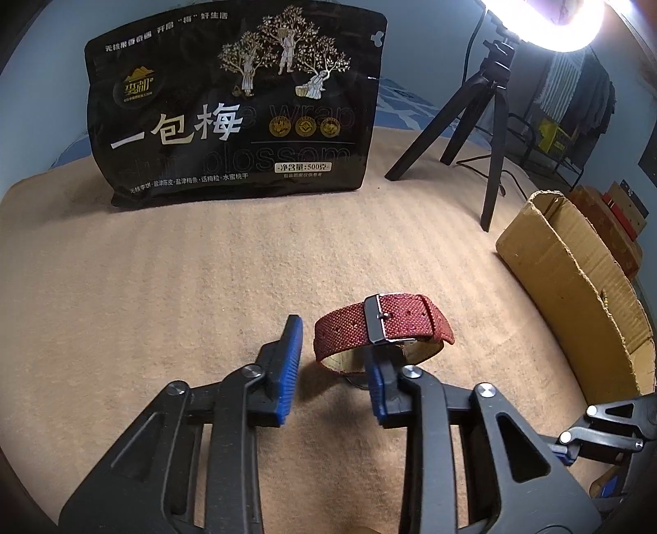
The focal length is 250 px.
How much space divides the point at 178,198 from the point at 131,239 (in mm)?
55

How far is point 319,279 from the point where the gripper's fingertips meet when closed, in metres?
0.037

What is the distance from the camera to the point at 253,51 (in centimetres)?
12.9

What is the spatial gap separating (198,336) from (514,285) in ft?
0.821

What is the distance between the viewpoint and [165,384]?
0.099 metres

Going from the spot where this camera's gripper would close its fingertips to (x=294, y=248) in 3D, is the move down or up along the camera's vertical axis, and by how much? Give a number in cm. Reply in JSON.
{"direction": "up", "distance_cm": 4.2}

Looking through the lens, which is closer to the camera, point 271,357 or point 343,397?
point 271,357

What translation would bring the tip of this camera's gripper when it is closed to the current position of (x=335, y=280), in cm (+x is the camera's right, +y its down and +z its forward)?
(0.4, -2.1, 3.0)

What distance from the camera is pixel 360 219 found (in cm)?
20.3

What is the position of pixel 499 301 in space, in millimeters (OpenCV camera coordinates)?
(140, 35, 171)

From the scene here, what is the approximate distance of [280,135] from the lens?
0.583 feet

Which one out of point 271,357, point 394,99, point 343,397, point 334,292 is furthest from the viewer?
point 394,99

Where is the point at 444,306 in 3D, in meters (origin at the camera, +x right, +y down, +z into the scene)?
(0.079, 0.033, 0.160)

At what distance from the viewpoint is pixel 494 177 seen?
0.704ft

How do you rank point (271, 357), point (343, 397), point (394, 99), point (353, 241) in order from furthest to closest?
point (394, 99), point (353, 241), point (343, 397), point (271, 357)

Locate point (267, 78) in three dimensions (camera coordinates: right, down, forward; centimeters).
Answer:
(-4.6, -13.3, 14.8)

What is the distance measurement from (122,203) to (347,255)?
0.665ft

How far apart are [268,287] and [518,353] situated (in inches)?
7.35

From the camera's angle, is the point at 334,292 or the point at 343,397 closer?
the point at 343,397

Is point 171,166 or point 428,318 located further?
point 171,166

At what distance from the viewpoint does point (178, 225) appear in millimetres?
167

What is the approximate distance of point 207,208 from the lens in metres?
0.183

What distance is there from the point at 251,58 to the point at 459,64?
6.202ft

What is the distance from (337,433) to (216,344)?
7.7 centimetres

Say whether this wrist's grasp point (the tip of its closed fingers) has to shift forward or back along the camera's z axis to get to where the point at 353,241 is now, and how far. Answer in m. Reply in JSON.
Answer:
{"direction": "forward", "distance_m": 0.055}

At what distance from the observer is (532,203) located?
162mm

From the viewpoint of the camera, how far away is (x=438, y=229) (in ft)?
0.705
